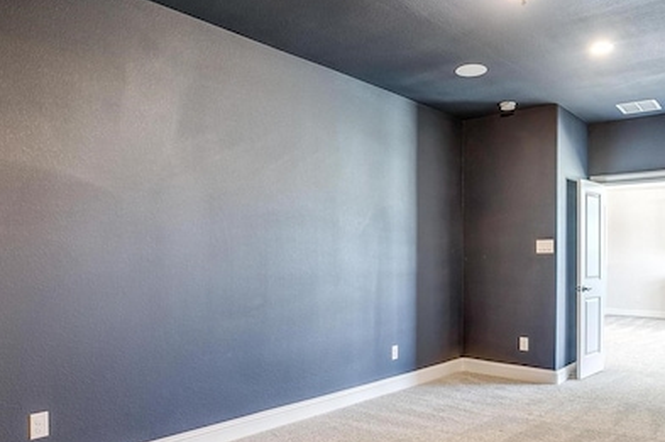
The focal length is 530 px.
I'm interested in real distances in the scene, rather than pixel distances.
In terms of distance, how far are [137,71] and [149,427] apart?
2.05m

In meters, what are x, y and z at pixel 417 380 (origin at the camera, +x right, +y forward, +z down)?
(0.82, 4.97, 1.53)

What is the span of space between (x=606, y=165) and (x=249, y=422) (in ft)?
14.9

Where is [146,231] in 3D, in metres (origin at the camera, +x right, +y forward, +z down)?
(-1.07, 3.18, 0.07)

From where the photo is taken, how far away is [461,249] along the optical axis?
5.67 m

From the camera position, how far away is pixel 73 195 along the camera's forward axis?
9.58ft

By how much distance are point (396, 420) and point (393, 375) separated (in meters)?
0.89

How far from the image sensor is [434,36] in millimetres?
3613

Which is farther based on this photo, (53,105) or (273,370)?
(273,370)

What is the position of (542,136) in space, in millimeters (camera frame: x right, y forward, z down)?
(2092, 5210, -833)

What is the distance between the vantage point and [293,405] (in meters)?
3.86

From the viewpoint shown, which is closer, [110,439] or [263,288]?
[110,439]

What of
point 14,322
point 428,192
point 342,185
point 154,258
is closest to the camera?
point 14,322

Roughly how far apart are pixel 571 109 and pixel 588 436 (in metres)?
3.23

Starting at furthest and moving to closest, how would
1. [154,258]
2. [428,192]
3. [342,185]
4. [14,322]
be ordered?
[428,192], [342,185], [154,258], [14,322]

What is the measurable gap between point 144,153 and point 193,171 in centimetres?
32

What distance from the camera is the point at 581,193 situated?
17.3ft

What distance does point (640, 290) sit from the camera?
388 inches

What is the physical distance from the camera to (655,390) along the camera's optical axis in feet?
15.1

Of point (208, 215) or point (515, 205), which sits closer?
point (208, 215)

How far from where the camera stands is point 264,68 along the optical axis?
3864 millimetres

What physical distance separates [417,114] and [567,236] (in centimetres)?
201

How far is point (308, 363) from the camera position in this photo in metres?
4.00
